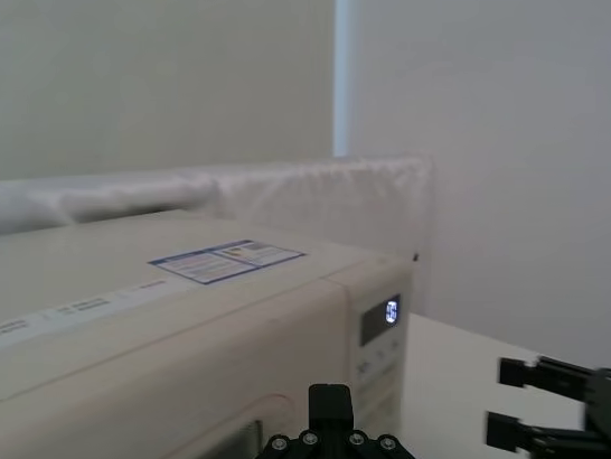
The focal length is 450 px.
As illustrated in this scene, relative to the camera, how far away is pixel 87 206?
43.1 centimetres

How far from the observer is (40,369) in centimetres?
16.3

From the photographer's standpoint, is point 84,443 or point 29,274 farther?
point 29,274

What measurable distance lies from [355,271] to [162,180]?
293 millimetres

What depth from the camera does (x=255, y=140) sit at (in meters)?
0.797

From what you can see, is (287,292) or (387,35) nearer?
(287,292)

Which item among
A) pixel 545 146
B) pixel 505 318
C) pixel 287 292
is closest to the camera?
pixel 287 292

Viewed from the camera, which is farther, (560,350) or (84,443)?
(560,350)

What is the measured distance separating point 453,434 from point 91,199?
1.549 ft

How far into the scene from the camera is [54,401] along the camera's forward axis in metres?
0.146

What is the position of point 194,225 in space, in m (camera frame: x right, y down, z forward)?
(-0.106, -0.004, 0.421)

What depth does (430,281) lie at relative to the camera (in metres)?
0.960

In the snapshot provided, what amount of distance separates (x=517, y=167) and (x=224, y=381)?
776mm

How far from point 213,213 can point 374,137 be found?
0.529m

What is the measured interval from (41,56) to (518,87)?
0.740m

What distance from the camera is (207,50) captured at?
68.4 cm

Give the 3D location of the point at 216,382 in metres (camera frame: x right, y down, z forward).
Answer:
(-0.039, 0.067, 0.192)

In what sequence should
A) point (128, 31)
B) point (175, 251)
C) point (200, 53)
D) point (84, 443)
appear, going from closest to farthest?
point (84, 443) → point (175, 251) → point (128, 31) → point (200, 53)

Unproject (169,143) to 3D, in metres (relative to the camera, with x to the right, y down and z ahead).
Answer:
(-0.201, -0.127, 0.658)

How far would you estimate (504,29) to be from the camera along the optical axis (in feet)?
2.585

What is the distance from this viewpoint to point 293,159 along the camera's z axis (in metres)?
0.889

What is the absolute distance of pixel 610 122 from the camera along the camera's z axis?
72.2 centimetres
